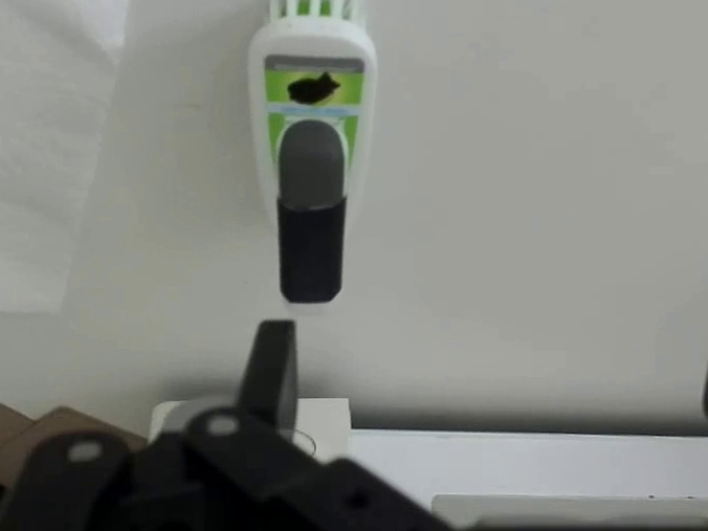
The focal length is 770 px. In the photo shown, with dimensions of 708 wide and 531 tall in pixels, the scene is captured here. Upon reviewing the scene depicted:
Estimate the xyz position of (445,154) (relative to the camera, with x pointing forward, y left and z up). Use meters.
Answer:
(0.295, -0.035, 0.043)

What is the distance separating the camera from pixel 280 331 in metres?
0.148

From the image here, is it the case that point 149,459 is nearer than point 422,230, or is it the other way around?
point 149,459

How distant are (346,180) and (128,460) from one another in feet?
0.464

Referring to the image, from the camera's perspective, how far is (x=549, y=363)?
0.413m

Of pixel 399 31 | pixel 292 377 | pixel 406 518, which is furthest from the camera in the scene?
pixel 399 31

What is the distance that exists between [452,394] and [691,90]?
21.7 centimetres

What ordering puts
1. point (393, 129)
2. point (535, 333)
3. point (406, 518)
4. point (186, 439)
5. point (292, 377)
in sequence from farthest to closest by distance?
point (535, 333)
point (393, 129)
point (292, 377)
point (186, 439)
point (406, 518)

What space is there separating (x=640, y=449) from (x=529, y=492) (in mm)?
76

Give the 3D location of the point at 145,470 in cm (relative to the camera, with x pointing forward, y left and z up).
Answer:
(11.2, 3.0, -3.0)

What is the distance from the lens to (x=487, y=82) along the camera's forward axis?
27.0cm

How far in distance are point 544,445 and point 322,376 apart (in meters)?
0.134

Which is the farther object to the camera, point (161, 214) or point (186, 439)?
point (161, 214)

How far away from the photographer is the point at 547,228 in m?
0.331

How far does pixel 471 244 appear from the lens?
33.6 centimetres

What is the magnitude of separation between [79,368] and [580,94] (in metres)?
0.281

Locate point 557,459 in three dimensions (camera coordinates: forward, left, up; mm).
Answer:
(431, -114, -108)

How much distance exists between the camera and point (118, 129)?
279 millimetres

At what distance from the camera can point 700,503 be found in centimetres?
42.8

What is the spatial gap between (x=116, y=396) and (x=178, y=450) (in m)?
0.329

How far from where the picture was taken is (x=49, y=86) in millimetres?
263

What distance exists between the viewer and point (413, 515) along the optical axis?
0.089 metres

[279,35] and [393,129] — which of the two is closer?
[279,35]
